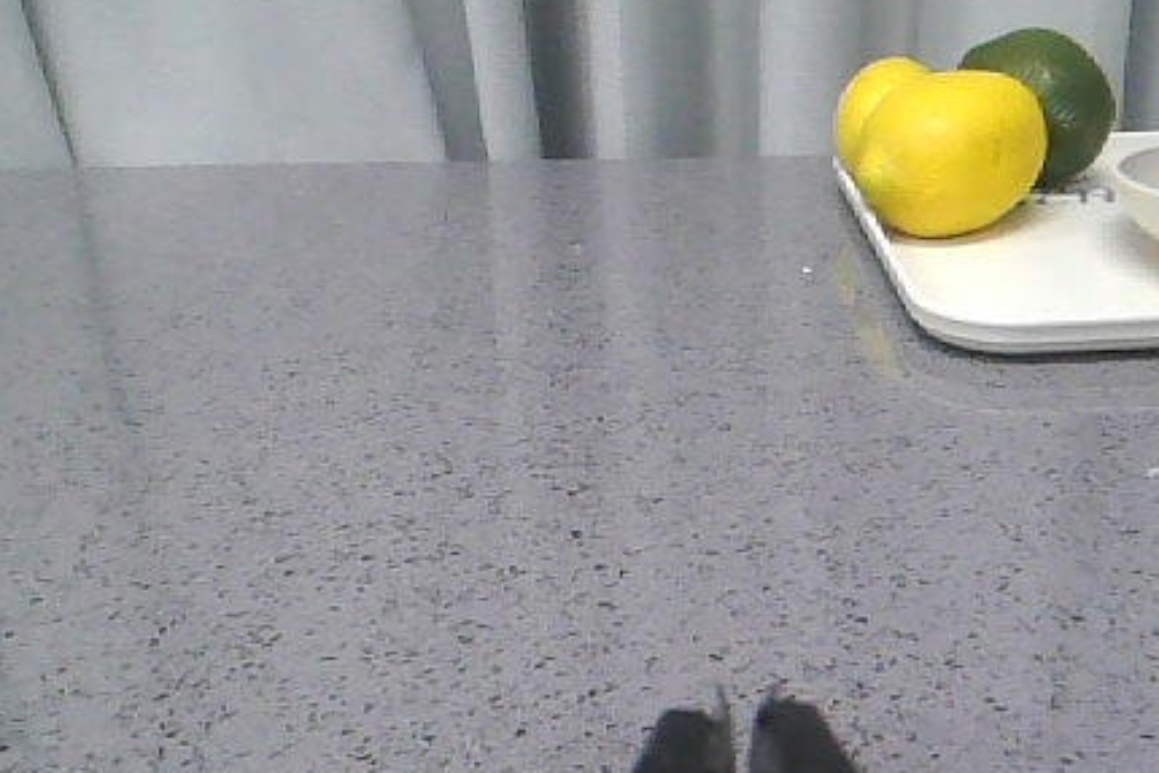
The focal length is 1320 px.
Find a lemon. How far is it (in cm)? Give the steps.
Location: (950, 152)
Edges: (853, 153), (1044, 153)
Size in pixels = 1044 - 853 = 191 px
Physical size ≈ 7.6 cm
Distance = focal length * physical size / size in pixels = 1320 * 7.6 / 191 = 52.5 cm
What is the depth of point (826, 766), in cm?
10.6
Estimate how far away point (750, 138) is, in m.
0.71
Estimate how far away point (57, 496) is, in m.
0.34
